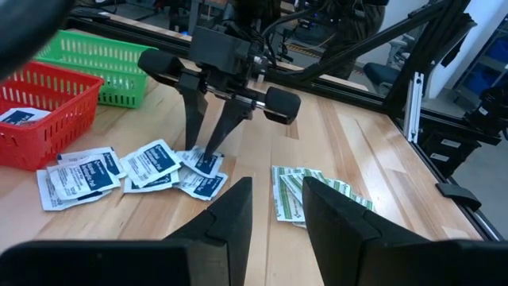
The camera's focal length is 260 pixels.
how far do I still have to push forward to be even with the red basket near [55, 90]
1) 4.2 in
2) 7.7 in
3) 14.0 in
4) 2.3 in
2
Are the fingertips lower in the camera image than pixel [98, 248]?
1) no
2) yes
1
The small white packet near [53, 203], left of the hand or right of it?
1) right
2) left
2
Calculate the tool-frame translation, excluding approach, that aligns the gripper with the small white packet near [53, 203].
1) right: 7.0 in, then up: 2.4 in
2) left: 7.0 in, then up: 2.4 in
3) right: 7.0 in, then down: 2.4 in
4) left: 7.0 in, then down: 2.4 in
4
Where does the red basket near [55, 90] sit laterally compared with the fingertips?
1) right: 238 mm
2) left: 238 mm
2
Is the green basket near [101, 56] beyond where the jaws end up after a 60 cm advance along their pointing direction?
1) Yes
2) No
2
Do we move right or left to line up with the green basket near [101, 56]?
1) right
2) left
2
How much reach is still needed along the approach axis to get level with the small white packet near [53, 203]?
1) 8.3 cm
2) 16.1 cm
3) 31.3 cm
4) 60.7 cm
1
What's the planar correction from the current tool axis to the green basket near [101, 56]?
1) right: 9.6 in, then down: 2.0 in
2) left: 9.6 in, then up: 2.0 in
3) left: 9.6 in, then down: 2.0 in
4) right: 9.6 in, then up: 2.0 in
2
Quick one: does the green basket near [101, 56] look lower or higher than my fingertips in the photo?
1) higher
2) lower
1
